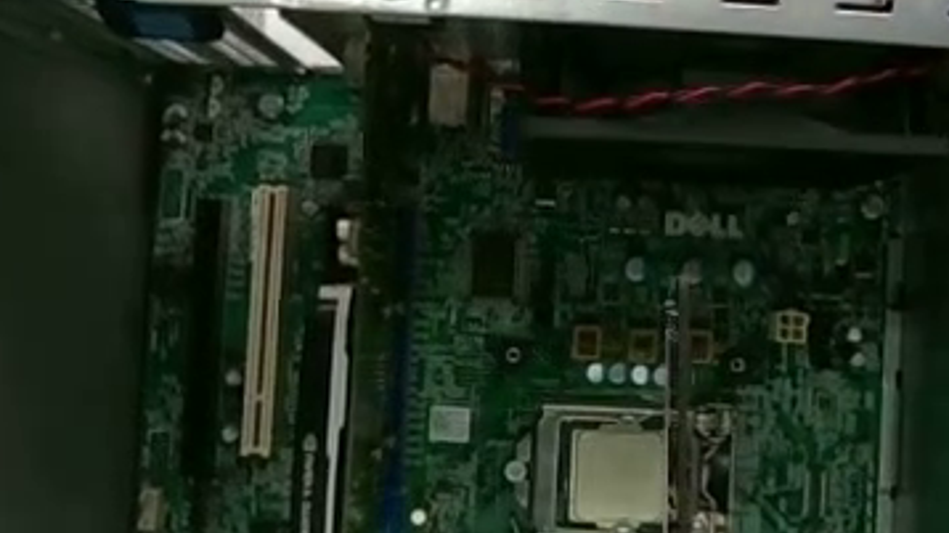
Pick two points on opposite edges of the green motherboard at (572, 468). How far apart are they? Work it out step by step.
Real size ≈ 24.2 cm
Edges: (144, 441), (874, 487)
Size in the image = sqrt((874 - 144)^2 + (487 - 441)^2) = 731 px
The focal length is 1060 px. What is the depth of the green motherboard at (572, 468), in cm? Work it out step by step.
Depth = focal length * real size / size in the image = 1060 * 24.2 / 731 = 35.1 cm
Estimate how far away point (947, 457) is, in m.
0.317
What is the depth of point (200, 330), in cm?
33.9
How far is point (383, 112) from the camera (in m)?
0.300
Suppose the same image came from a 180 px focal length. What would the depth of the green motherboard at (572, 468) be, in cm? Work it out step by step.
Depth = focal length * real size / size in the image = 180 * 24.2 / 731 = 6.0 cm
